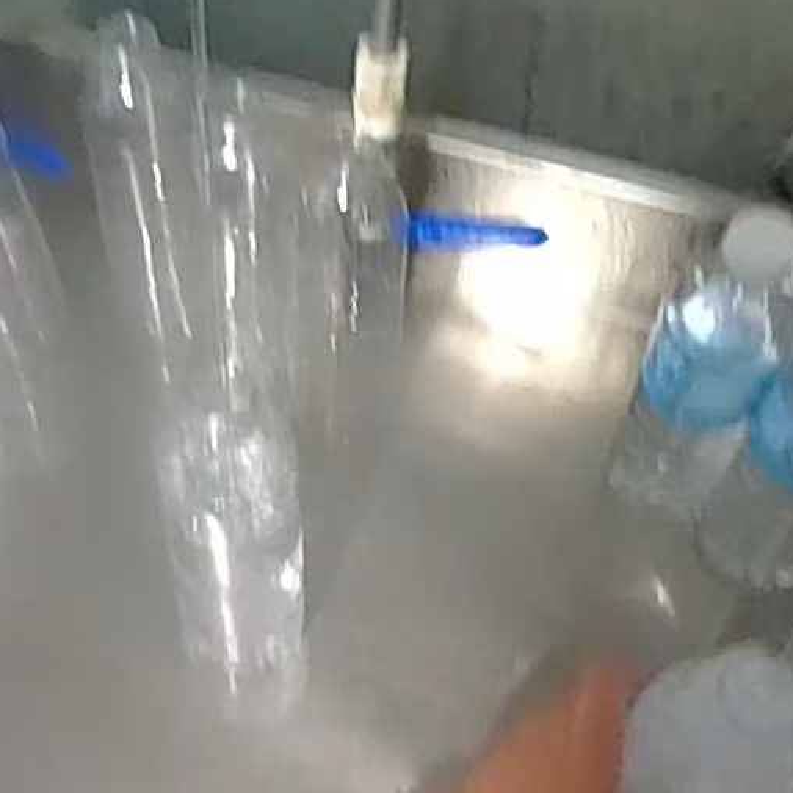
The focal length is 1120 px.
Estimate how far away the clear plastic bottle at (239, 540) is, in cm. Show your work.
Opposite edges: (224, 407), (251, 710)
Actual span ≈ 13.8 cm
Span in the image = √((251 − 224)² + (710 − 407)²) = 304 px
Distance from the camera = focal length × actual span ÷ span in the image = 1120 × 13.8 ÷ 304 = 50.8 cm
